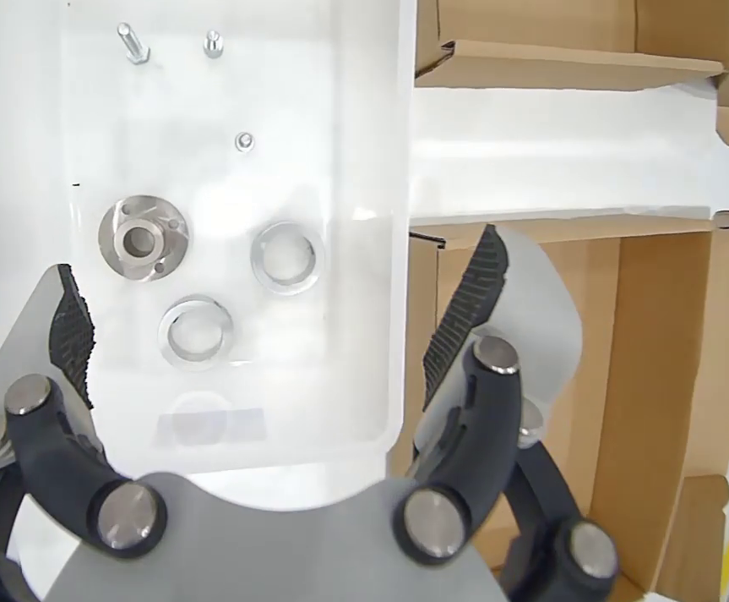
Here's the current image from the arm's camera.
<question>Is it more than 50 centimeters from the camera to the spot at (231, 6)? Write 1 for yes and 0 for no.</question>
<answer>0</answer>
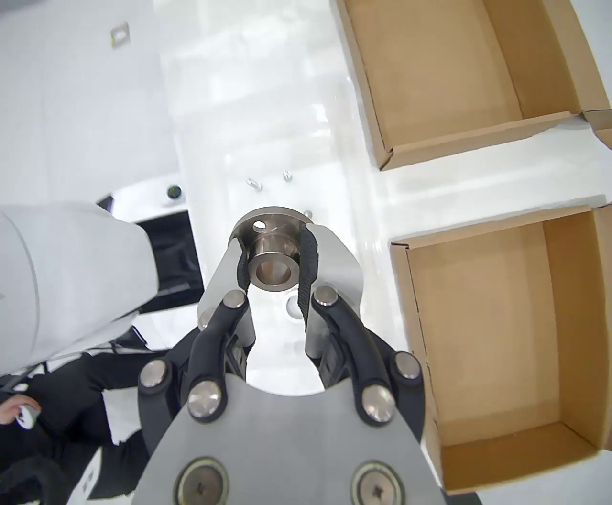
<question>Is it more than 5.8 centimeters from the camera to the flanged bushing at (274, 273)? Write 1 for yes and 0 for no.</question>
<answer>1</answer>
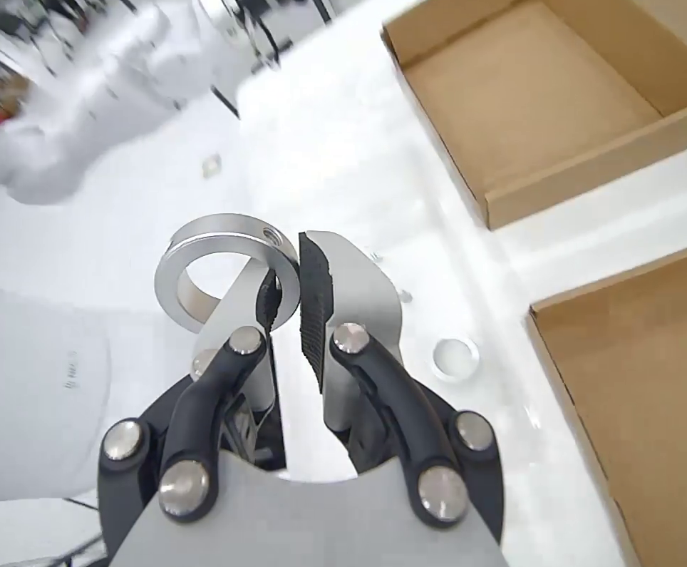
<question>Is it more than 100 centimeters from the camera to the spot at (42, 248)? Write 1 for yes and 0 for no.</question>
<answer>1</answer>
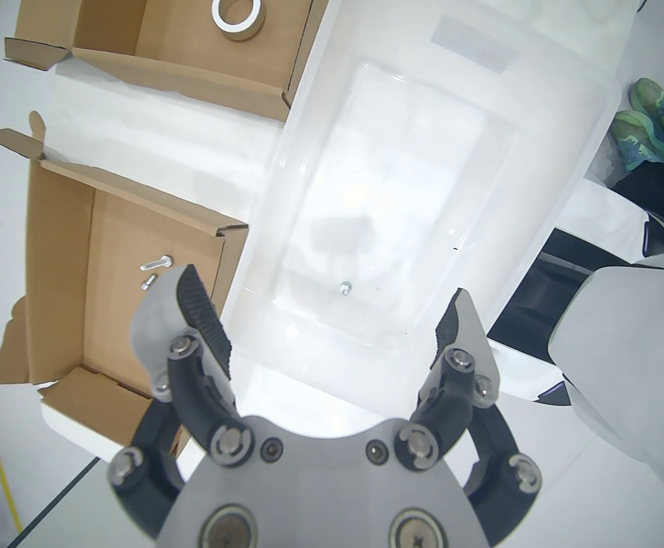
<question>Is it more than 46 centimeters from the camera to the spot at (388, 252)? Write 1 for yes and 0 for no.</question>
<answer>0</answer>
